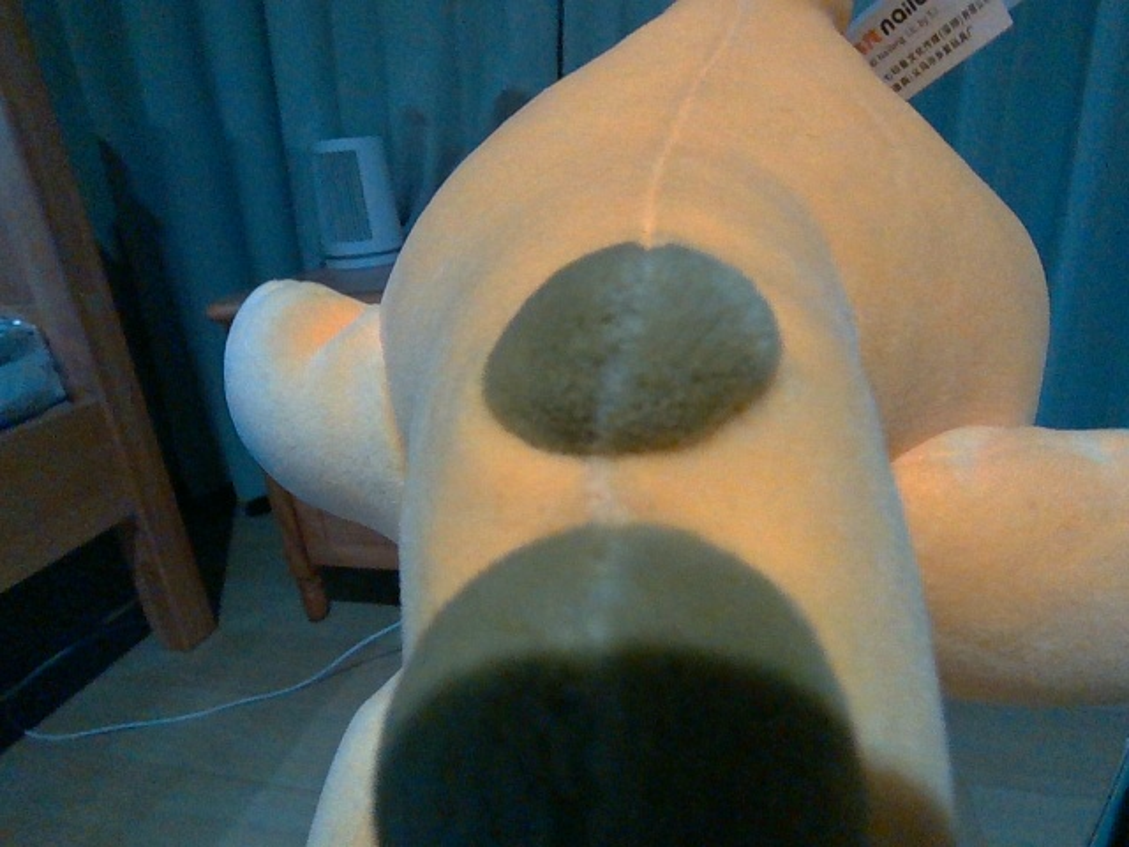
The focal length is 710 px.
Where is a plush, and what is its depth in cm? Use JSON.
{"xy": [680, 404], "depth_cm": 7.5}
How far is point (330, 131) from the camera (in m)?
1.11
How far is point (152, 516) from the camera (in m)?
0.95
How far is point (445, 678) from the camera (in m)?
0.07
